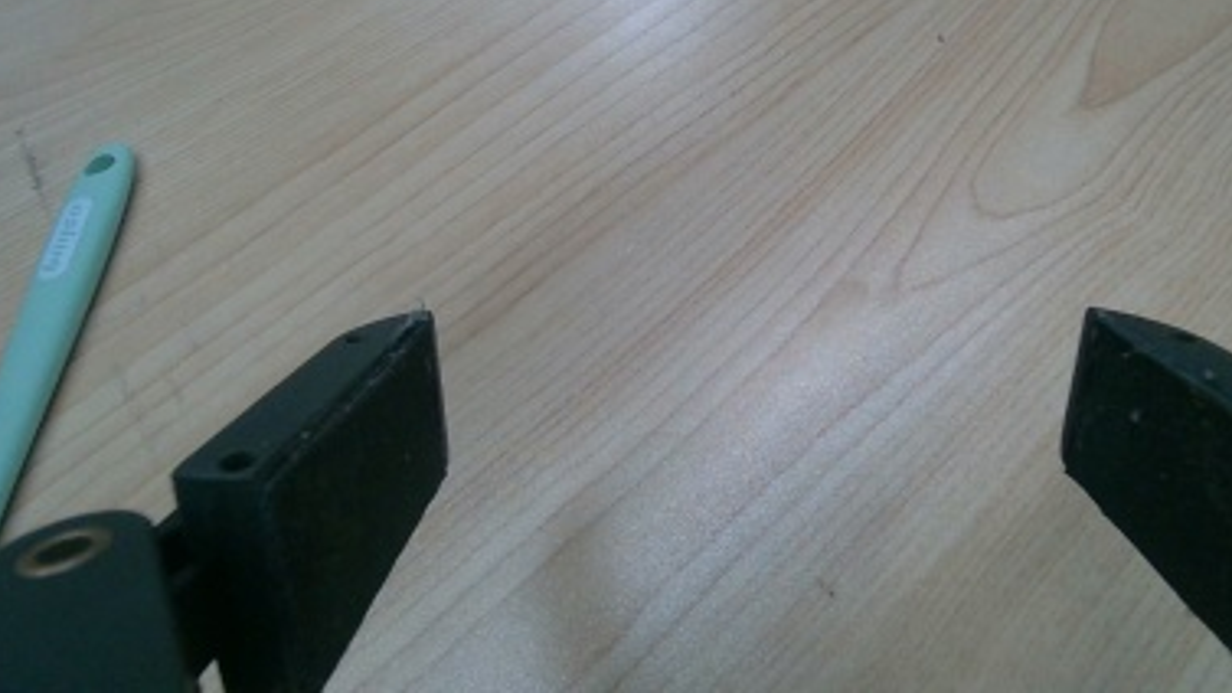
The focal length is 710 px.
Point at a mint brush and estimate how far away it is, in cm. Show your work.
Pixel: (57, 302)
Endpoints: (12, 334), (70, 356)
Span in the image = √((70 - 12)² + (356 - 334)²) = 62 px
Actual span ≈ 1.4 cm
Distance = focal length × actual span / span in the image = 710 × 1.4 / 62 = 16.0 cm
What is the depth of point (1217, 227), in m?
0.147
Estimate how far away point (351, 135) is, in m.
0.188
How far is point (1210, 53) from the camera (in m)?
0.172
